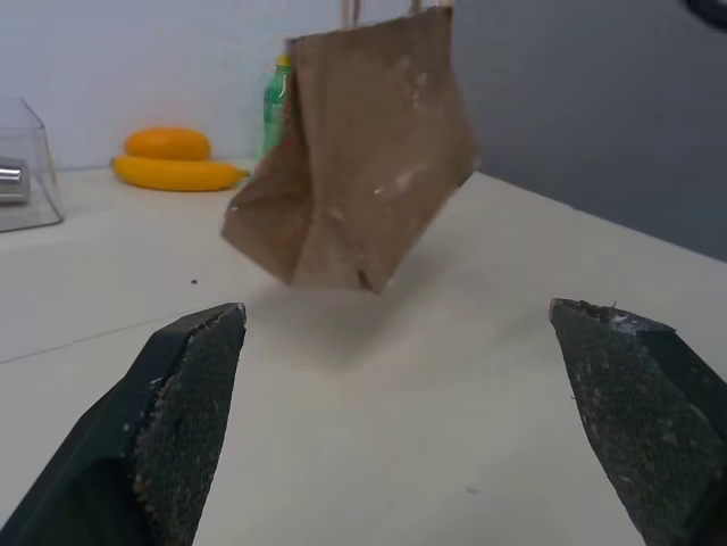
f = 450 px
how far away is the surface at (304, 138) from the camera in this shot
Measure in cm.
The surface at (304, 138) lies at roughly 24.1 centimetres from the camera.
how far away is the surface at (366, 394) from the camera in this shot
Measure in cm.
The surface at (366, 394) lies at roughly 28.5 centimetres from the camera.
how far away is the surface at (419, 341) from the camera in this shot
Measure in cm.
The surface at (419, 341) lies at roughly 34.0 centimetres from the camera.
